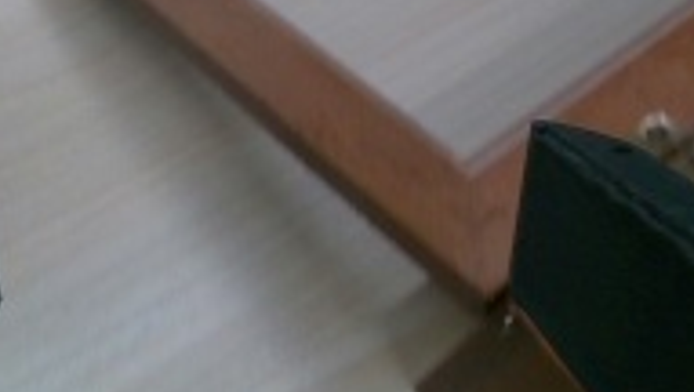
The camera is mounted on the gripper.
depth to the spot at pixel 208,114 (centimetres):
20
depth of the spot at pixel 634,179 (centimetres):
9
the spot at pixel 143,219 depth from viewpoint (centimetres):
18
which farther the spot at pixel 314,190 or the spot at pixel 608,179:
spot at pixel 314,190
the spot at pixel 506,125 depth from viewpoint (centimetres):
22
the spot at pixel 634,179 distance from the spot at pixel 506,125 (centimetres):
13
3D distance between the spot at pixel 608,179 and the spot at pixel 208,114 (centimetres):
13
